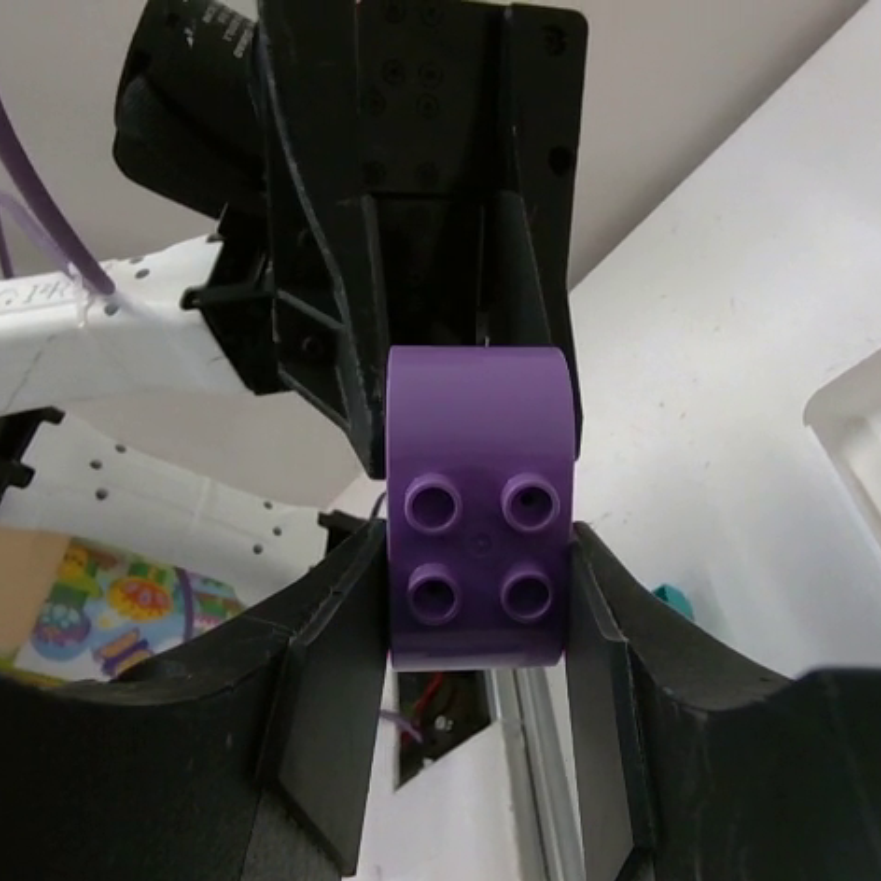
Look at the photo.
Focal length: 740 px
Do you know how wide the purple lego at pixel (480,419) is (cm)? Close to 3.0 cm.
Give me a length estimate for the purple lego at pixel (480,419). (in cm) Approximately 5.7 cm.
